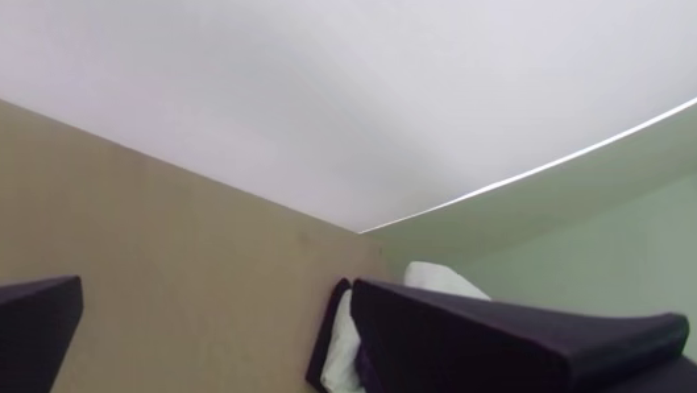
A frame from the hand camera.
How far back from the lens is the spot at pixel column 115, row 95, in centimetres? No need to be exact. Approximately 48 cm
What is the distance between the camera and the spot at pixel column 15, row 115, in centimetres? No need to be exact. Approximately 29 cm
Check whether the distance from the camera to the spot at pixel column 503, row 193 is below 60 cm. No
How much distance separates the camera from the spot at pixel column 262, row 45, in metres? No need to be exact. Approximately 0.48 m
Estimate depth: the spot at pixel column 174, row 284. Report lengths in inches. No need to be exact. Approximately 16 in
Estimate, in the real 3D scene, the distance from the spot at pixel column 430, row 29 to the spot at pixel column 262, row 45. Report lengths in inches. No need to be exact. Approximately 8 in
